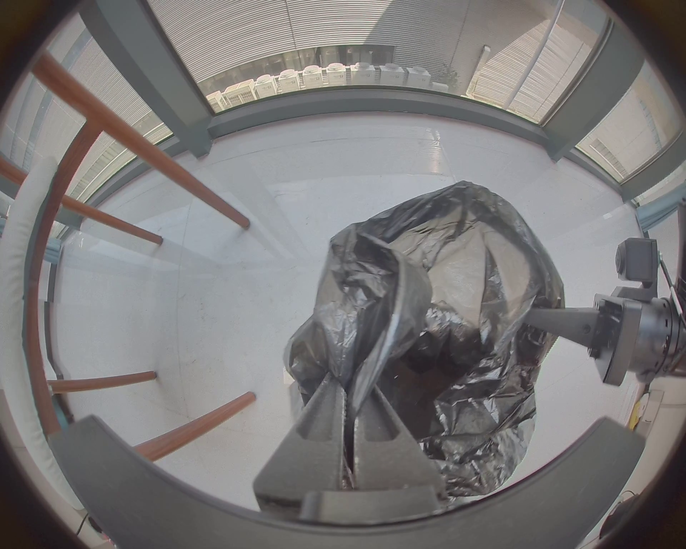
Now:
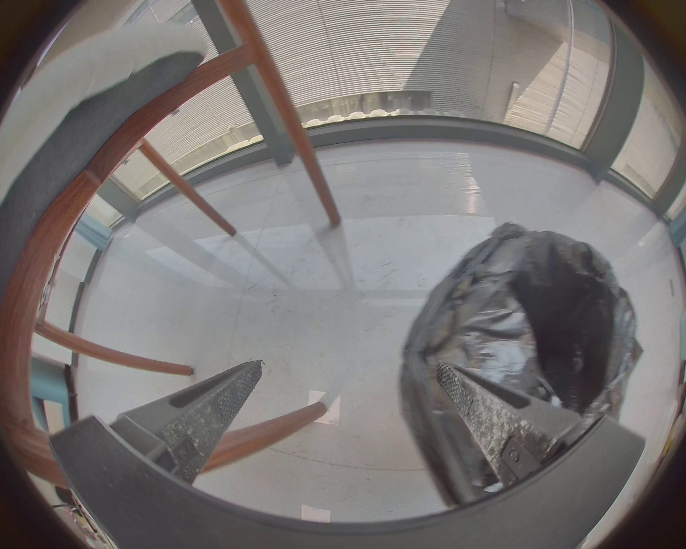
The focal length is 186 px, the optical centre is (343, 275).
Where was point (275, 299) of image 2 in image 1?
[202, 307]
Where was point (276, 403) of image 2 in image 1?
[220, 393]
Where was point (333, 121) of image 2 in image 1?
[251, 99]
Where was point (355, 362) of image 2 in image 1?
[271, 357]
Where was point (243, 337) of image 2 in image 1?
[184, 342]
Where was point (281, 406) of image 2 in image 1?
[224, 395]
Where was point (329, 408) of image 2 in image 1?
[258, 394]
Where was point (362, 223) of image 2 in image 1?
[270, 222]
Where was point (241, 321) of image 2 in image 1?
[180, 329]
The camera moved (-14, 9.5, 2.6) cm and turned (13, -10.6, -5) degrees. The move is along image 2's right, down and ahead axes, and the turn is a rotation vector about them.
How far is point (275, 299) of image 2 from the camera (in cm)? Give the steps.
Same point in image 1: (202, 307)
Lens distortion: too large to triangulate
Depth: about 42.2 cm
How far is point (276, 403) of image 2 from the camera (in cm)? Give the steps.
Same point in image 1: (220, 393)
Lens distortion: too large to triangulate
Depth: about 32.8 cm
